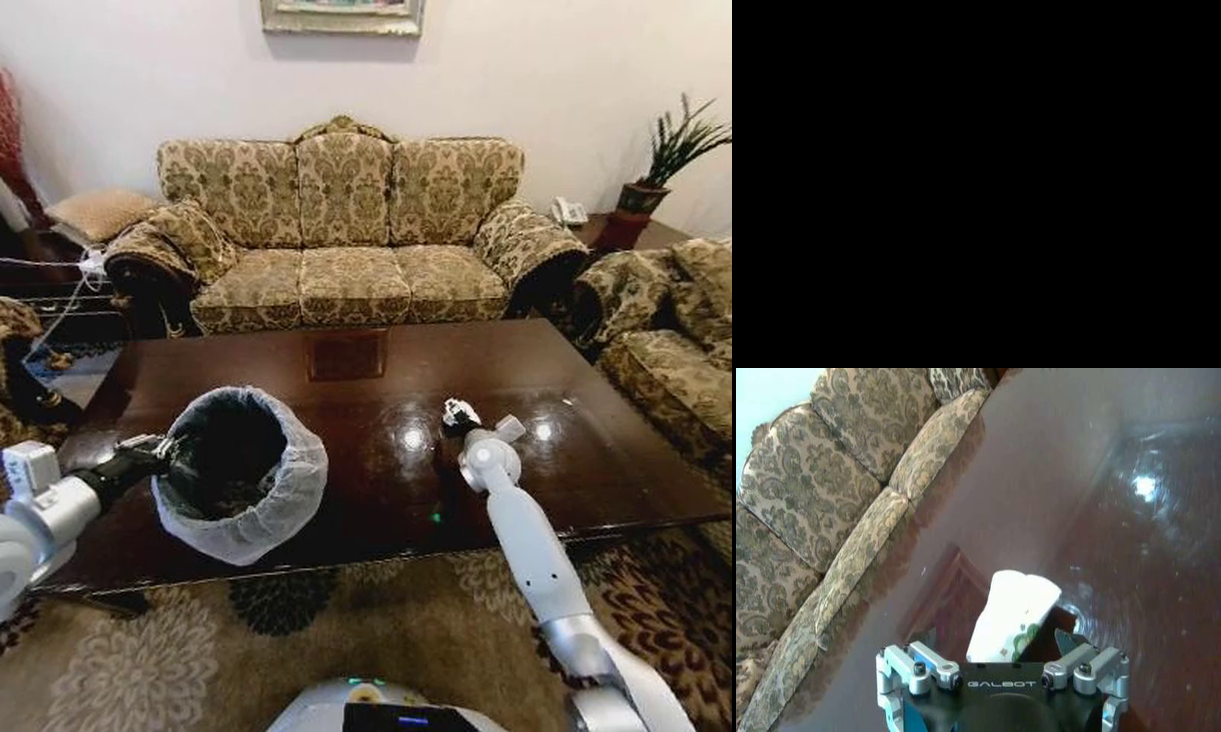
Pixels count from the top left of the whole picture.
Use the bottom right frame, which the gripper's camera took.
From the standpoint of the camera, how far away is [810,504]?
1328mm

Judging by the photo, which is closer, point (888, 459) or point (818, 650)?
point (818, 650)

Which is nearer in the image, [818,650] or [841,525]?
[818,650]

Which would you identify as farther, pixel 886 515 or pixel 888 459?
pixel 888 459

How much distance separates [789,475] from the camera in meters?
1.291

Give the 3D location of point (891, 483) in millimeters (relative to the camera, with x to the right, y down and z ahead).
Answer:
(-491, -295, 1353)

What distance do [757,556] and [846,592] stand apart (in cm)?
74.3

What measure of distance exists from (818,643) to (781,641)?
47.4cm

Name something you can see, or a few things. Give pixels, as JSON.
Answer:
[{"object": "white packet", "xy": [1011, 614]}]

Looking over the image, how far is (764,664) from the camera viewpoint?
1190 millimetres

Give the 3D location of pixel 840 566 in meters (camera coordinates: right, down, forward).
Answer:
(-0.629, 0.038, 1.103)

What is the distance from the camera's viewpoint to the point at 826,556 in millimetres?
1366

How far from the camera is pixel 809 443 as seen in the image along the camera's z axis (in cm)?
130.8

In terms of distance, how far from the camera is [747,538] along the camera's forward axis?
126.5 cm

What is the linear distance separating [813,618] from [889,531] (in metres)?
0.505

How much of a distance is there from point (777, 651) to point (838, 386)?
105.8cm

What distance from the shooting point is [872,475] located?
1415 mm

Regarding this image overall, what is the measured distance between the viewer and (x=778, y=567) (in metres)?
1.308
